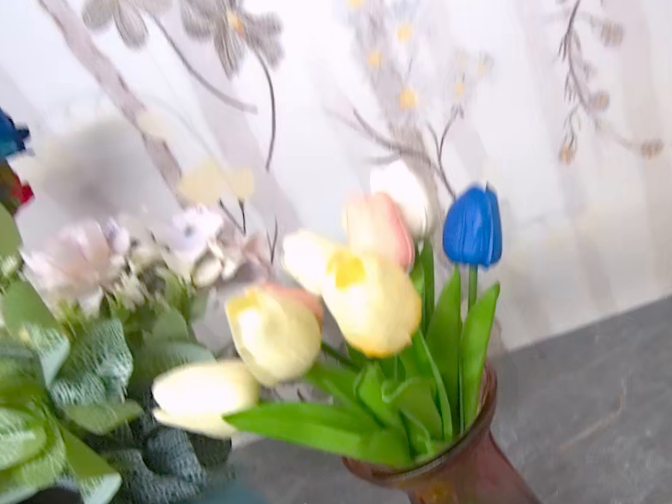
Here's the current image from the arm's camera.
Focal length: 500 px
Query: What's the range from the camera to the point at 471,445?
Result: The depth is 26.2 cm.
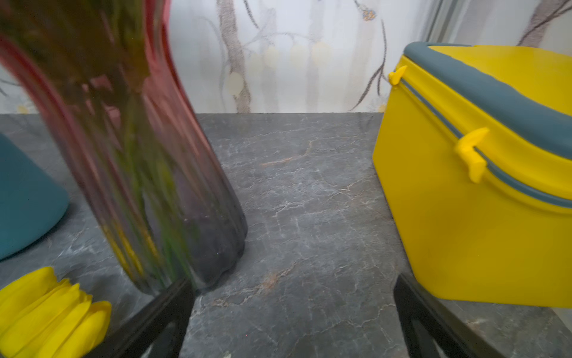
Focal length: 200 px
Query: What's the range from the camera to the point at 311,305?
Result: The depth is 17.9 cm.
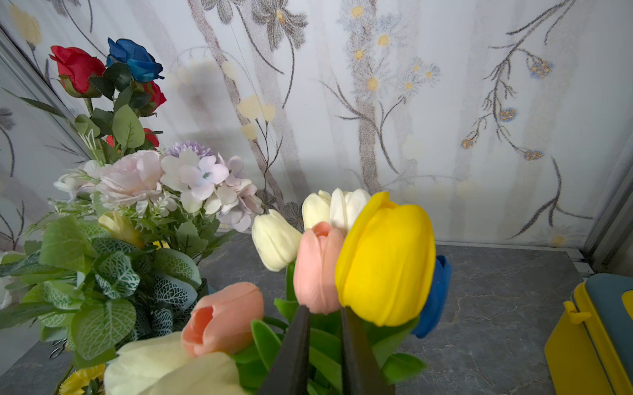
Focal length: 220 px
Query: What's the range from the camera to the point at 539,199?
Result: The depth is 41.0 cm.
